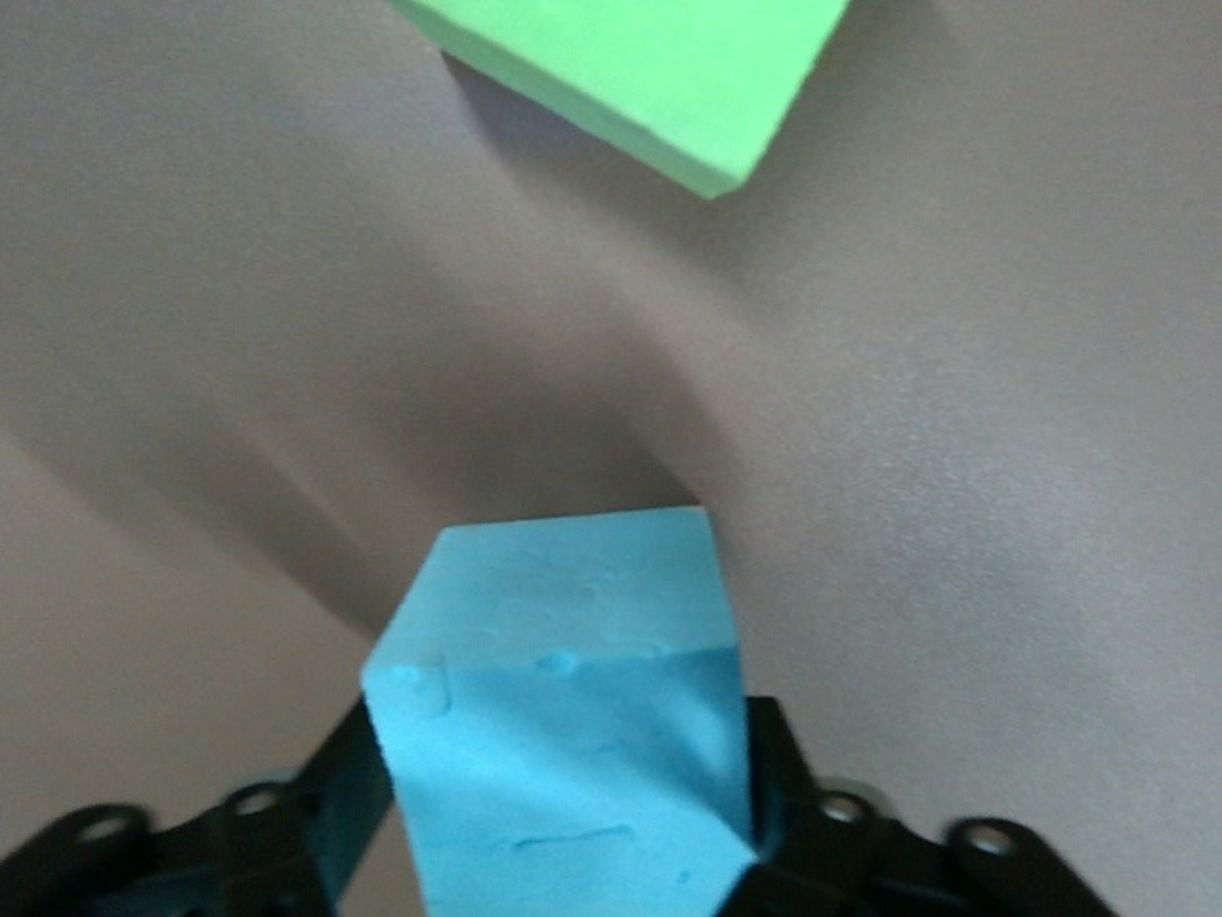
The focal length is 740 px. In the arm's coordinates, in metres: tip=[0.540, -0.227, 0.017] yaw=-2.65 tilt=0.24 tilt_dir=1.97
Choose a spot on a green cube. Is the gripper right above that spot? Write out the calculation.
Green cube: pixel (632, 77)
Going straight down, the gripper lands at: (570, 746)
Offset right in the picture ≈ 0.016 m
Offset up in the picture ≈ 0.128 m
Picture right, in the arm's axes = (cos(yaw), sin(yaw)) = (cos(-2.65), sin(-2.65)) = (-0.882, -0.472)
Picture up, in the arm's axes = (-sin(yaw), cos(yaw)) = (0.472, -0.882)
Move = offset right × picture right + offset up × picture up = 0.016 × (-0.882, -0.472) + 0.128 × (0.472, -0.882) = (0.046, -0.120) m
Goal = tip + move = (0.540, -0.227) + (0.046, -0.120) = (0.586, -0.347) m
Length of the move = √(0.046² + (-0.120)²) = 0.129 m
Lined up (within 0.02 m)? 0.129 ≥ 0.02, so no
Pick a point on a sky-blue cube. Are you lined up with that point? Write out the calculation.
Sky-blue cube: pixel (566, 717)
Going straight down, the gripper lands at: (570, 746)
Offset right in the picture ≈ 0.004 m
Offset up in the picture ≈ 0.035 m
Picture right, in the arm's axes = (cos(yaw), sin(yaw)) = (cos(-2.65), sin(-2.65)) = (-0.882, -0.472)
Picture up, in the arm's axes = (-sin(yaw), cos(yaw)) = (0.472, -0.882)
Move = offset right × picture right + offset up × picture up = 0.004 × (-0.882, -0.472) + 0.035 × (0.472, -0.882) = (0.013, -0.033) m
Goal = tip + move = (0.540, -0.227) + (0.013, -0.033) = (0.553, -0.260) m
Length of the move = √(0.013² + (-0.033)²) = 0.035 m
Lined up (within 0.02 m)? 0.035 ≥ 0.02, so no
